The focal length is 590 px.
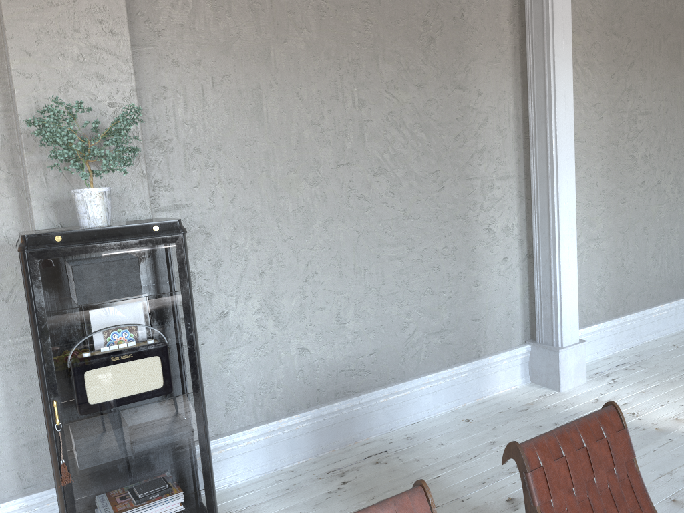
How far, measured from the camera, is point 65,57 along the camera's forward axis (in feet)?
7.95

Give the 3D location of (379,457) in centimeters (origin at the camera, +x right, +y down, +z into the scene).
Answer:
(6, 113, 333)

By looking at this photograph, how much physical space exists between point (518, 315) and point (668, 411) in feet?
3.62

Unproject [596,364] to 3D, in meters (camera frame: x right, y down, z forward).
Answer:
(1.77, 0.84, 4.58)

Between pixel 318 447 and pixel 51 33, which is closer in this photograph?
pixel 51 33

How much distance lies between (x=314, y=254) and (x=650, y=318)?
324 centimetres

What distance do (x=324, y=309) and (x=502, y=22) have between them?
88.4 inches

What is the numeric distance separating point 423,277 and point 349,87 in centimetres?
124

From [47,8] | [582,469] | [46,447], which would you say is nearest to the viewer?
[582,469]

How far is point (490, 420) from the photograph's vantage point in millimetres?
3711

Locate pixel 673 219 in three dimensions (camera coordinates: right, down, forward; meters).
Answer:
(2.66, -0.32, 5.14)

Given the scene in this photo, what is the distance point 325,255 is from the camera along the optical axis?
3.36 m

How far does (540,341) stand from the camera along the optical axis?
4204 mm

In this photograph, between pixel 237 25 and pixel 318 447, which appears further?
pixel 318 447

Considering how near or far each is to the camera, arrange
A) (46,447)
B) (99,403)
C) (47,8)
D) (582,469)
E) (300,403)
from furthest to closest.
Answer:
(300,403), (46,447), (47,8), (99,403), (582,469)

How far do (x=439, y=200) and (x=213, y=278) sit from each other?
4.98ft

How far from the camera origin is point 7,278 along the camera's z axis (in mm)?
2549

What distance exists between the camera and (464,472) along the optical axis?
3104 millimetres

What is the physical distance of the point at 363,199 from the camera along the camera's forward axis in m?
3.46

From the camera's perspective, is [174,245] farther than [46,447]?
No

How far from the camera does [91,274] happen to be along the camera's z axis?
216 cm

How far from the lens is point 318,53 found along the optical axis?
3237mm

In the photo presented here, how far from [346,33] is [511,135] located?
1392 millimetres
